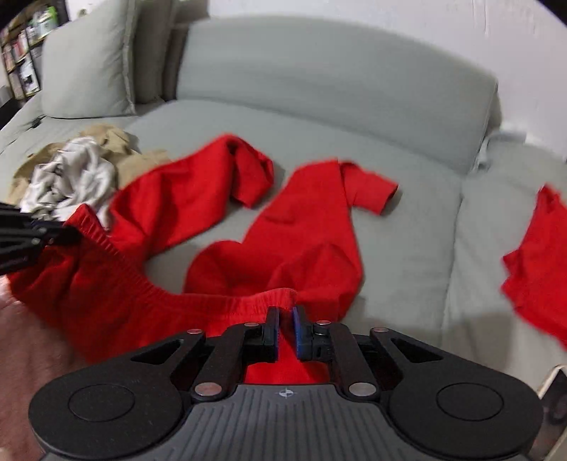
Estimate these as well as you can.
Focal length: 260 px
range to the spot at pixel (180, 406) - 48 mm
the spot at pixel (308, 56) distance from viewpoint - 493 mm
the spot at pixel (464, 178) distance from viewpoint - 461 mm
